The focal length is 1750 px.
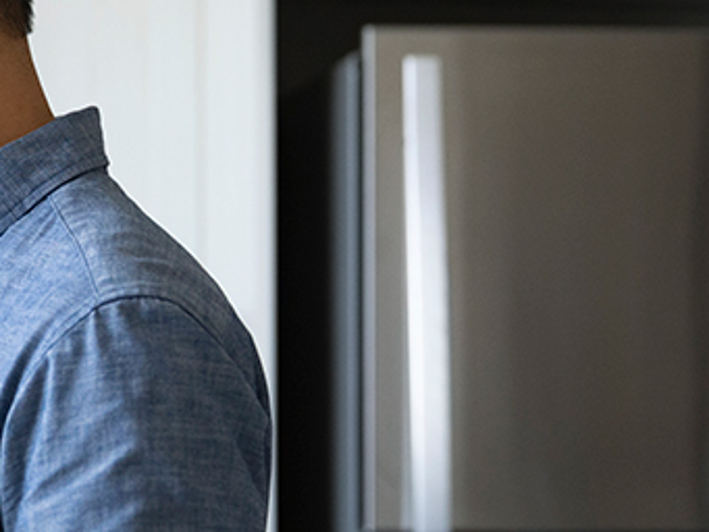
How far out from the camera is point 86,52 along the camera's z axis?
7.35 feet

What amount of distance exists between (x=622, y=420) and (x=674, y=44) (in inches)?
17.4

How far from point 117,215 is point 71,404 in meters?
0.14

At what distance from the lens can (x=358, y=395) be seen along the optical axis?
206 centimetres

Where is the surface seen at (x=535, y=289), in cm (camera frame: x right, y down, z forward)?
(21, 3, 204)

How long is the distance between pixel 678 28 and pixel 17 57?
192 cm

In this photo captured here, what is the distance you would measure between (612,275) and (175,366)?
134 cm

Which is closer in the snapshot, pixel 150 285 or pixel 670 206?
pixel 150 285

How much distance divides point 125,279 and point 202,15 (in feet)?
4.96

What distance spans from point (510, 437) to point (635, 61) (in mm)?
463

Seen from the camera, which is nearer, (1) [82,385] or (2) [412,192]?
(1) [82,385]

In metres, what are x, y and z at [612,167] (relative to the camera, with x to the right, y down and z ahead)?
(0.30, -0.11, 2.07)

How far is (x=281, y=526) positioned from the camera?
2.30 metres

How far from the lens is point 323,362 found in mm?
2184

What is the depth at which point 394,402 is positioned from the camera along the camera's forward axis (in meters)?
2.01

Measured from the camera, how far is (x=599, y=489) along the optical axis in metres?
2.04

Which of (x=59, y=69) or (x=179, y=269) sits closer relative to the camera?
(x=179, y=269)

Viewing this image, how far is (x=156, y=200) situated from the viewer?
7.32 feet

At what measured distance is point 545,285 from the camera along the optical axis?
2046 millimetres

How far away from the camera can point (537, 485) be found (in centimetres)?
203

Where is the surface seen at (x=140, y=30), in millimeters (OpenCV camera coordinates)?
(-276, -303, 2255)
